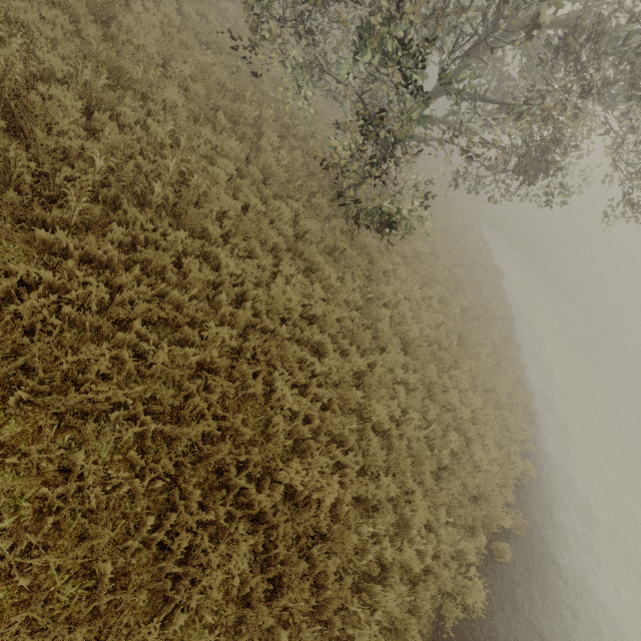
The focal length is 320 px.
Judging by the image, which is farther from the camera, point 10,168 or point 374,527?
point 374,527

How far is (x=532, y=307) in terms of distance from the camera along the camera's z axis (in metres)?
31.8

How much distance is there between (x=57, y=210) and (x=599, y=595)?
757 inches

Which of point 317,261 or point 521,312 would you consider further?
point 521,312

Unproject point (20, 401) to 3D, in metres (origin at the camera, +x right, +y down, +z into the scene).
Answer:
(-3.42, 0.92, 3.66)

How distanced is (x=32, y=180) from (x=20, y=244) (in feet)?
3.57

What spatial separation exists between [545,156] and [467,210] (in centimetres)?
2197

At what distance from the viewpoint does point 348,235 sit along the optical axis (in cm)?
1077

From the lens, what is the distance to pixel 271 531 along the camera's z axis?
4.48 metres

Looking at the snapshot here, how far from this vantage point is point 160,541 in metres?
3.91

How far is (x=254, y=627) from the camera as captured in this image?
13.6ft

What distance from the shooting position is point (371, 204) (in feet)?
24.3

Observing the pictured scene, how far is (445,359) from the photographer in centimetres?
1041

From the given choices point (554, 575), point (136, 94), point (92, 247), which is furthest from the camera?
point (554, 575)

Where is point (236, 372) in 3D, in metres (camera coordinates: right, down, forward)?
(-1.48, 0.91, 5.67)

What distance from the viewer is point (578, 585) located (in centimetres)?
1078

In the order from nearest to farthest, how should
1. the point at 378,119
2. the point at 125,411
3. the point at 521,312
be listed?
the point at 125,411 → the point at 378,119 → the point at 521,312

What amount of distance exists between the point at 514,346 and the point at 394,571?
16317 mm

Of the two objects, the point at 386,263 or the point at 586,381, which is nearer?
the point at 386,263

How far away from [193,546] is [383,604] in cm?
329

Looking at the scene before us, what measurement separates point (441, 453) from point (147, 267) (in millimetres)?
7901

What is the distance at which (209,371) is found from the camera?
5.39 metres
